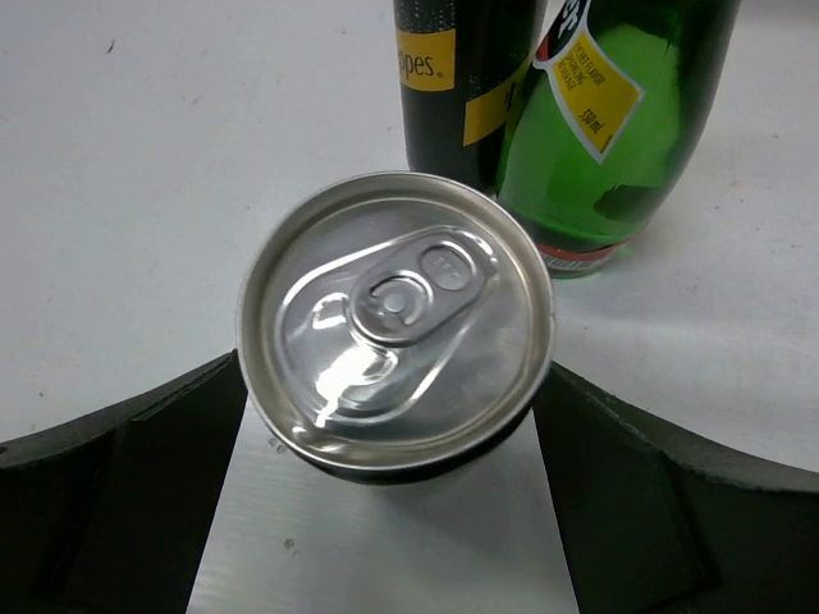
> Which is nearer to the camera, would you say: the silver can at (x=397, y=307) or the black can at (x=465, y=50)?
That would be the silver can.
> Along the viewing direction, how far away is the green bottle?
Approximately 145 mm.
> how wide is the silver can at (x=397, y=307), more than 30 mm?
yes
